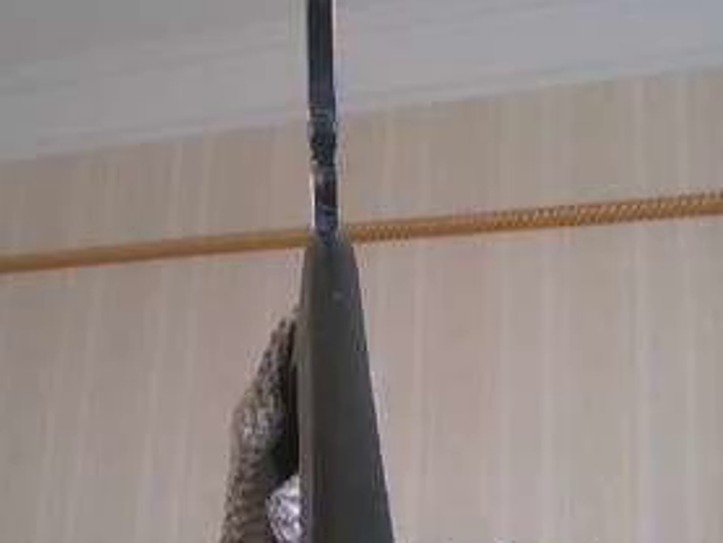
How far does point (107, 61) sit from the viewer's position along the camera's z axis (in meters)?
2.680

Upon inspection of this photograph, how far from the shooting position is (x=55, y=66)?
272.5 cm

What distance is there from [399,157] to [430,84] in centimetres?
18.5

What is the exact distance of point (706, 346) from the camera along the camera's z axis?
200.7 centimetres

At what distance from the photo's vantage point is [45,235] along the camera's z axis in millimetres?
2596

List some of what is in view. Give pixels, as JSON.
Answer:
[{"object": "hanger", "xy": [326, 422]}, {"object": "jacket", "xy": [256, 471]}]

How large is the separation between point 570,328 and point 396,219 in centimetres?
46.1

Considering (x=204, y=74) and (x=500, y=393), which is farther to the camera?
(x=204, y=74)

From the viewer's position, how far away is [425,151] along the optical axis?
2.352 metres

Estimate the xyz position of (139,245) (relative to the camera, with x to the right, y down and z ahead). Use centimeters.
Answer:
(-54.1, -6.1, 248.5)

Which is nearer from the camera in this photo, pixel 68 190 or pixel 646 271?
pixel 646 271

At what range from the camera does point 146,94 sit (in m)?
2.630

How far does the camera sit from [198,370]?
7.600 feet

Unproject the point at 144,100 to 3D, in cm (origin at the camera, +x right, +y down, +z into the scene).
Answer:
(-55.1, -42.9, 262.9)

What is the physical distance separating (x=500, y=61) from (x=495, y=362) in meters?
0.700

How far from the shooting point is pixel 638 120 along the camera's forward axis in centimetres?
223.1

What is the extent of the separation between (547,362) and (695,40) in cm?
75.2
